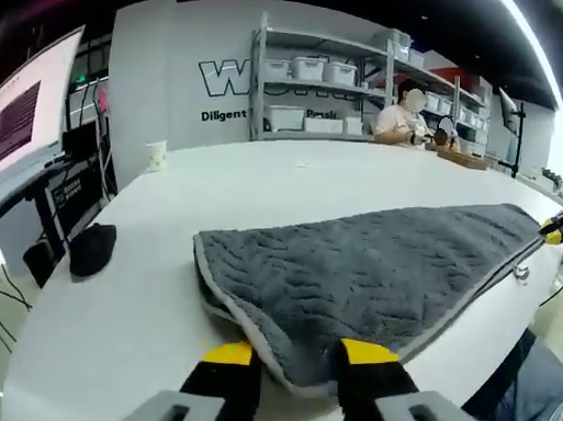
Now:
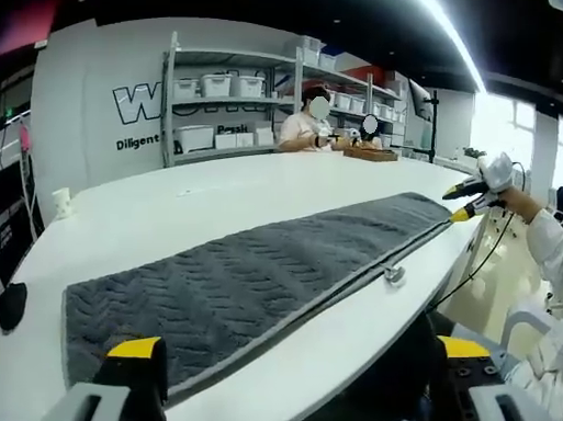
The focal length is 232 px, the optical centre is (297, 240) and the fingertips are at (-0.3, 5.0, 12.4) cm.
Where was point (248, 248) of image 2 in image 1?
[409, 225]
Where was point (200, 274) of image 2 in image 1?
[373, 243]
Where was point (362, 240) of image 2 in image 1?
[495, 238]
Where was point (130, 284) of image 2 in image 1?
[290, 242]
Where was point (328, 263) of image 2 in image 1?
[484, 251]
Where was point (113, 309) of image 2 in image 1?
[278, 267]
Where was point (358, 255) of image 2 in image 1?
[497, 250]
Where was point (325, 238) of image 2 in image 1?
[468, 229]
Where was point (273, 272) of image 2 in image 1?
[441, 252]
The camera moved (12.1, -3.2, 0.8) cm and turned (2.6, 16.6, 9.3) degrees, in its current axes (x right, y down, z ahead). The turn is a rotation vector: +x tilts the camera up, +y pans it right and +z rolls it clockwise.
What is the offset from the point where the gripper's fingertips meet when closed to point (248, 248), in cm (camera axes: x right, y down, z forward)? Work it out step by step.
Same point in image 1: (409, 225)
Lens distortion: too large to triangulate
Estimated depth ≈ 30.0 cm
Right of the camera = (x − centre x) × depth / focal length = (248 − 297) × 30.0 / 232 = -6.3 cm
Down from the camera = (y − centre y) × depth / focal length = (248 − 240) × 30.0 / 232 = 1.0 cm
Offset = (right, down, depth) − fingertips = (-6.3, 1.0, 30.0) − (-0.3, 5.0, 12.4) = (-6.0, -4.0, 17.6) cm
Between the fingers? no
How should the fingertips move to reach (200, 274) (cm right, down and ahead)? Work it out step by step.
Same point in image 1: (373, 243)
Lens distortion: too large to triangulate
Estimated depth ≈ 24.6 cm
Right of the camera ≈ -11.1 cm
Down from the camera ≈ 3.9 cm
Offset = (right, down, depth) − fingertips = (-11.1, 3.9, 24.6) − (-0.3, 5.0, 12.4) = (-10.8, -1.1, 12.2) cm
Between the fingers? no
